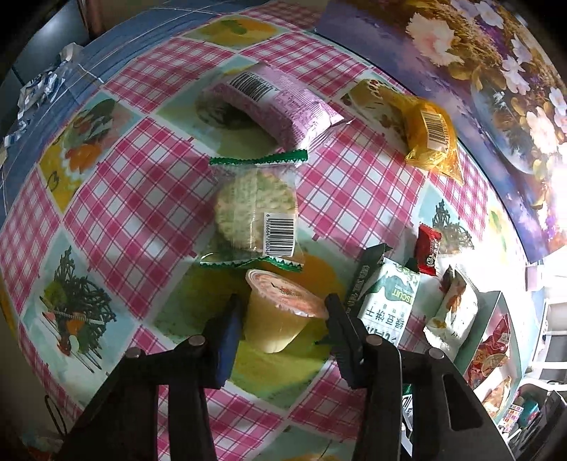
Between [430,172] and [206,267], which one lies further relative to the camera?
[430,172]

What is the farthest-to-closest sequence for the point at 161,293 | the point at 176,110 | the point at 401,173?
the point at 401,173, the point at 176,110, the point at 161,293

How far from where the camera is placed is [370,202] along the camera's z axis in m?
0.160

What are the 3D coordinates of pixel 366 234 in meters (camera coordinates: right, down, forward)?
(0.063, -0.007, 0.155)

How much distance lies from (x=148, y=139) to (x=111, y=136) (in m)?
0.047

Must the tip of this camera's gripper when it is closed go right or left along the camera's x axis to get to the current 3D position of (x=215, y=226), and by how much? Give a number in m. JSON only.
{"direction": "left", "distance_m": 0.039}

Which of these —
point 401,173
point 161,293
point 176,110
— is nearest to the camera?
point 161,293

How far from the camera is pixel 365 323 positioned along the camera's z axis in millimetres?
117

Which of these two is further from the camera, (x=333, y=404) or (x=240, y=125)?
(x=240, y=125)

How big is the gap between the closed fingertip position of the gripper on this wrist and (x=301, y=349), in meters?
0.037

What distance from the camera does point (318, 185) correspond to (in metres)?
0.156

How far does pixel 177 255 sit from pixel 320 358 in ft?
0.390

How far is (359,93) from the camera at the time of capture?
18.6 cm

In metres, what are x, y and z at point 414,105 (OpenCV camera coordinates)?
(0.135, -0.142, 0.159)

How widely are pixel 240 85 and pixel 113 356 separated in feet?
0.722

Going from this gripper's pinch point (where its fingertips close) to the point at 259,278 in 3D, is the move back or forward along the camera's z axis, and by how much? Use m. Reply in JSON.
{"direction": "back", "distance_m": 0.020}

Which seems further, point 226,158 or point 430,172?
point 430,172

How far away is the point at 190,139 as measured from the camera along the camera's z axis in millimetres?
146

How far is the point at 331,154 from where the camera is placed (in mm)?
163

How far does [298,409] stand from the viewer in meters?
0.124

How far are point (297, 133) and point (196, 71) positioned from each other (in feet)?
0.484

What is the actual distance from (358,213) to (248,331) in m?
0.114

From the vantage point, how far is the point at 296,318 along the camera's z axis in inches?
4.00

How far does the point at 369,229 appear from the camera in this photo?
156 millimetres

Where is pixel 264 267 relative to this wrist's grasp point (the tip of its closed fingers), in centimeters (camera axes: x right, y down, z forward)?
(-1.1, -2.0, 0.7)

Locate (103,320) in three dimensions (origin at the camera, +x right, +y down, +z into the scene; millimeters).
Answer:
(-131, 56, 111)

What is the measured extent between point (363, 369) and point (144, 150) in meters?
0.199
